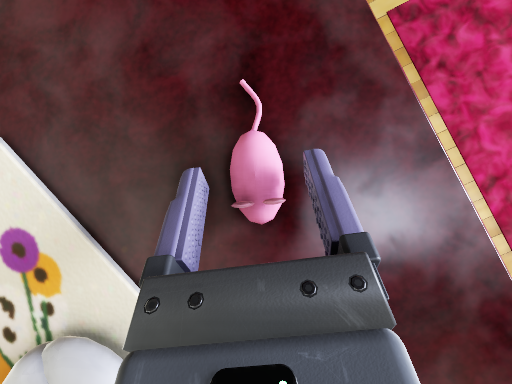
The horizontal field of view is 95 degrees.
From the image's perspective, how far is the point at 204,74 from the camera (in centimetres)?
16.3

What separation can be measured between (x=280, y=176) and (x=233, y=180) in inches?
1.11

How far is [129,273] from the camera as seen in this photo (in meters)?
0.165

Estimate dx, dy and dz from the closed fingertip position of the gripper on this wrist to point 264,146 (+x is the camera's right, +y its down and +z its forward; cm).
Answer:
(0.6, -1.4, 0.7)

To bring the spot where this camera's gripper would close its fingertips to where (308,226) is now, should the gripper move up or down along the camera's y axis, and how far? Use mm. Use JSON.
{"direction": "down", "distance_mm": 35}

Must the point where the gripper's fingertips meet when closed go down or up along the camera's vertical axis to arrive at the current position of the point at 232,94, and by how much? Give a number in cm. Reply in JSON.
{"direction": "up", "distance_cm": 5.5}

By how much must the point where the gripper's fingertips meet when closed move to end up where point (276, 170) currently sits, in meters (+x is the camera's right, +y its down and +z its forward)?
(0.013, 0.000, 0.007)

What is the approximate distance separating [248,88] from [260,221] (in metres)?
0.088

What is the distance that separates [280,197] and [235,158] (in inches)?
1.40

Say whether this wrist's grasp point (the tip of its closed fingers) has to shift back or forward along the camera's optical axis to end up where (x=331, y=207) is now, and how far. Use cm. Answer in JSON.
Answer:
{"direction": "back", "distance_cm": 3.8}

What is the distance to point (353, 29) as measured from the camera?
0.155 metres

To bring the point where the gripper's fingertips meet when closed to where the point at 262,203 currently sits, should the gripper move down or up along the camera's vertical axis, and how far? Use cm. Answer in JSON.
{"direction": "down", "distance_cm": 1.9}

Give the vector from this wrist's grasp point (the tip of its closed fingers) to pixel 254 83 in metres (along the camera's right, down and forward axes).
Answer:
(0.000, -0.062, 0.030)

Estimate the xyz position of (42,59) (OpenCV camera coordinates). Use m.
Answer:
(-0.158, -0.098, 0.174)

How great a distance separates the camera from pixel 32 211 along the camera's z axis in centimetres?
16.4

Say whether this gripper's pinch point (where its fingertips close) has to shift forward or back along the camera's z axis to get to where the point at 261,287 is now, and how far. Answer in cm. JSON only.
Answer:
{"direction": "back", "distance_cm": 6.5}

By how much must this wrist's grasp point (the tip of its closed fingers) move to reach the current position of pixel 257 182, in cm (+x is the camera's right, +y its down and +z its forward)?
(0.2, 0.7, 0.3)

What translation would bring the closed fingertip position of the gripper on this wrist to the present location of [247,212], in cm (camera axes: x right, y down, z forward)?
(-0.4, 2.4, 1.0)

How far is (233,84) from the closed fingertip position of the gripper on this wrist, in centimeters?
7.1

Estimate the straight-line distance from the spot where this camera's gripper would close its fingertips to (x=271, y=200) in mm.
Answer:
20
